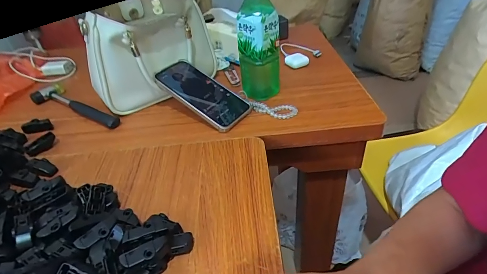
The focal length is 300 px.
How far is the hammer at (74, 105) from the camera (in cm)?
58.2
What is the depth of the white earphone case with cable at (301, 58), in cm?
69.5
